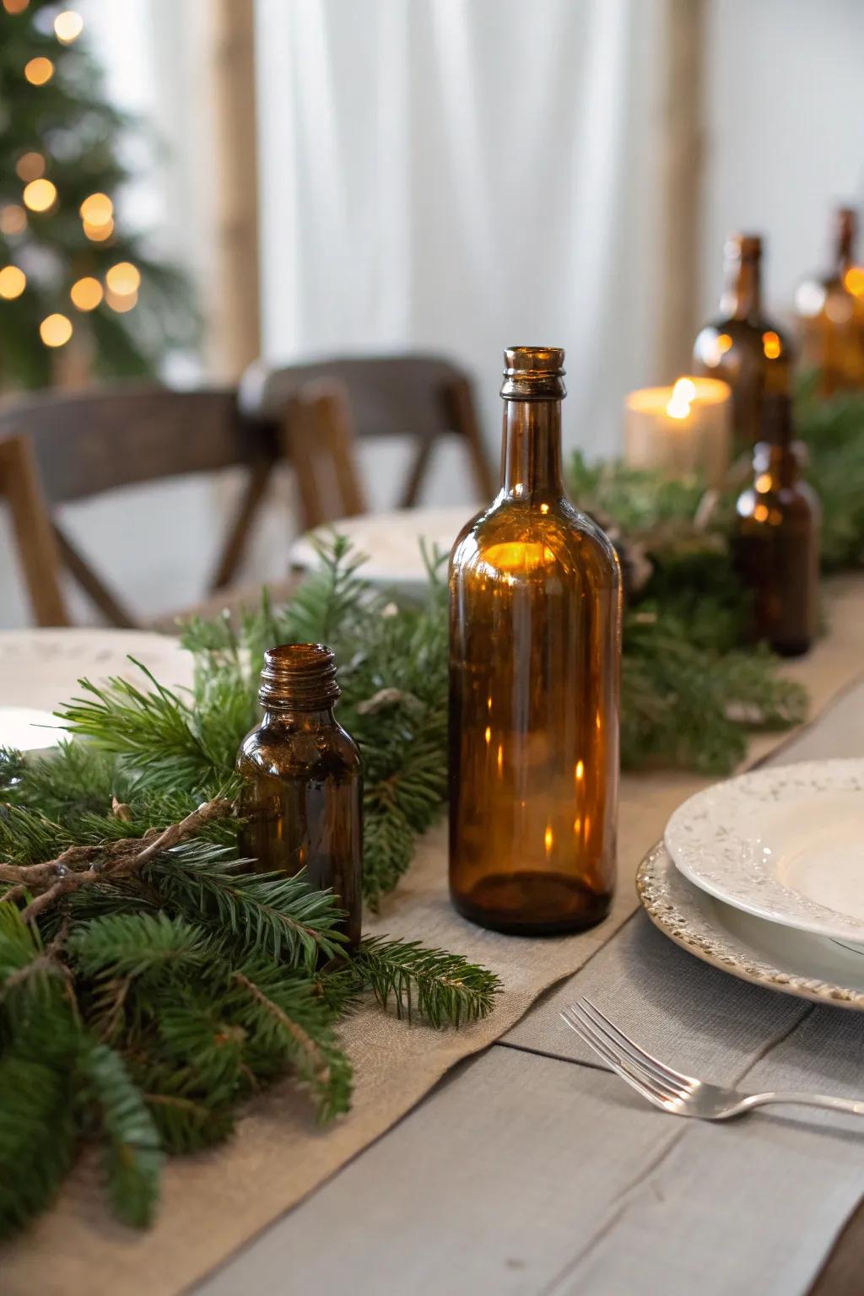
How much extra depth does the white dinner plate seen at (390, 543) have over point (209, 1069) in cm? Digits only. 68
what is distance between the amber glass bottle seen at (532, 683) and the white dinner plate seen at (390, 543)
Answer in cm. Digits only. 55
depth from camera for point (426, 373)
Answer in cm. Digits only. 252
